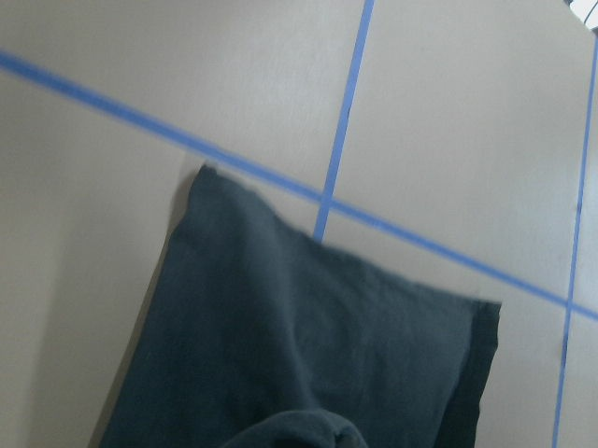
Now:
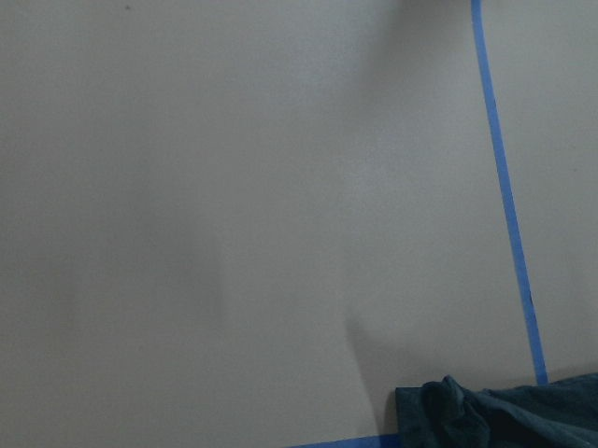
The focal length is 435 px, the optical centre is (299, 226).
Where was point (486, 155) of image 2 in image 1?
out of view
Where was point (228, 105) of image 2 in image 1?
out of view
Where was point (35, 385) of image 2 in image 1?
out of view
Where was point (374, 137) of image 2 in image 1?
out of view
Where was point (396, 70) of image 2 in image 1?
out of view
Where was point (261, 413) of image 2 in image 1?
[82, 57]
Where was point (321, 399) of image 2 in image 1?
[143, 79]
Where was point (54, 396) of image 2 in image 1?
out of view
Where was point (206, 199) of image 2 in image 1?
out of view
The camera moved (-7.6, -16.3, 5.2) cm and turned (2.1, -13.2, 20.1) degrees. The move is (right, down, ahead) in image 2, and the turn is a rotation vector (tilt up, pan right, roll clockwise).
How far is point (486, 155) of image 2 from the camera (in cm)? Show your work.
Same point in image 1: out of view, so can't triangulate
Depth ≈ 34.0 cm
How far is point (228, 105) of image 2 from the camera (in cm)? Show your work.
Same point in image 1: out of view, so can't triangulate
Depth ≈ 29.3 cm
